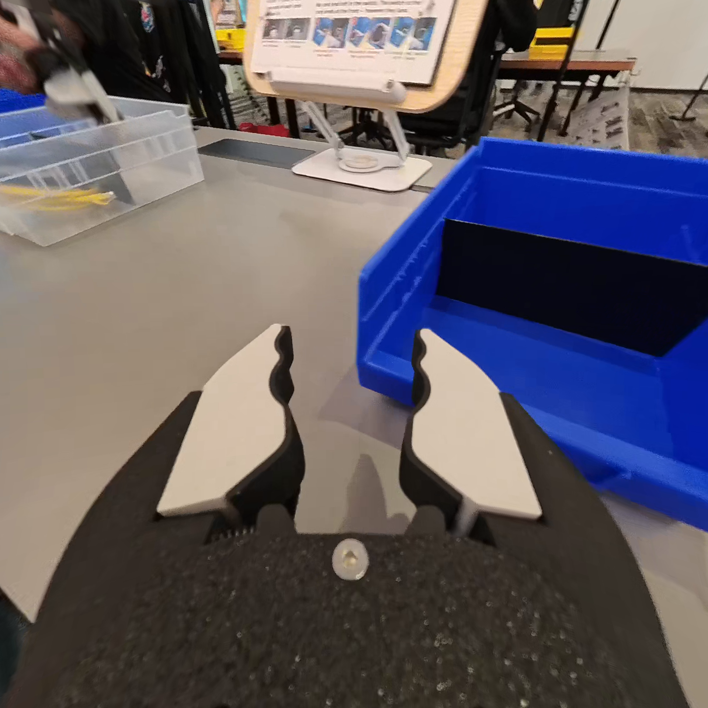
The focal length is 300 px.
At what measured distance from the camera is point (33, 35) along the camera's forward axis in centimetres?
35.4

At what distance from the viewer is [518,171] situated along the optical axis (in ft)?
1.019

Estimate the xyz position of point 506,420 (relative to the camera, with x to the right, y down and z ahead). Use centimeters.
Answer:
(4.1, 1.8, 8.1)

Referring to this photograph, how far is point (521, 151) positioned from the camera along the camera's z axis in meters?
0.300

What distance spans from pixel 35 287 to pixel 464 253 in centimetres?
44.4

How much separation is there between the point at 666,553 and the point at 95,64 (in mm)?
1696

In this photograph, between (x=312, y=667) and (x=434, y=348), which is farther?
(x=434, y=348)

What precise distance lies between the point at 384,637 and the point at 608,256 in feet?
0.863

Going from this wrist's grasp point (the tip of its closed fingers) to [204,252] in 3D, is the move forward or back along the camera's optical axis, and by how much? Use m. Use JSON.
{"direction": "forward", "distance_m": 0.222}

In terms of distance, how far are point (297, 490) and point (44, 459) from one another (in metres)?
0.172

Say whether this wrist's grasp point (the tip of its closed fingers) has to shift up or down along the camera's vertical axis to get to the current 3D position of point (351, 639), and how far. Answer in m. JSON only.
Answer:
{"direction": "down", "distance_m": 0.050}

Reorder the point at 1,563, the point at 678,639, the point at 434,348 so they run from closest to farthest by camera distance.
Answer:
1. the point at 434,348
2. the point at 678,639
3. the point at 1,563

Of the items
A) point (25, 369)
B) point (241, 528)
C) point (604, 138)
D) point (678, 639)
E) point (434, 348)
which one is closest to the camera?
point (241, 528)

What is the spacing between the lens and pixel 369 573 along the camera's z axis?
4.8 cm

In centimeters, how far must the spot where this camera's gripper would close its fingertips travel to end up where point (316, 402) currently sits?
9.4

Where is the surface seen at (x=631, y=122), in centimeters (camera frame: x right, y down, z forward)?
(308.1, -257.7, 330.2)

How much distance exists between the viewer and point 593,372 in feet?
0.754

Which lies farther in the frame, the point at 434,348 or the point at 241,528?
the point at 434,348

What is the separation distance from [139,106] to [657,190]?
0.724 m

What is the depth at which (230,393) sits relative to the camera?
0.289 ft

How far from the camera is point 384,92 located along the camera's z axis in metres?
0.367

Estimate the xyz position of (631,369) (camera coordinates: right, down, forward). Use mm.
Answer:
(215, 12, 230)

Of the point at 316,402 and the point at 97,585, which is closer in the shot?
the point at 97,585

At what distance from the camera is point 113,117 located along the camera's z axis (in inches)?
16.23

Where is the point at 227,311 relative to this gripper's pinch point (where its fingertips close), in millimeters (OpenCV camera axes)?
(-123, -31, 147)

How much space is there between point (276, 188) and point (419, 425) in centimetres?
53.2

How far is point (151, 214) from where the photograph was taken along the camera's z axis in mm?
439
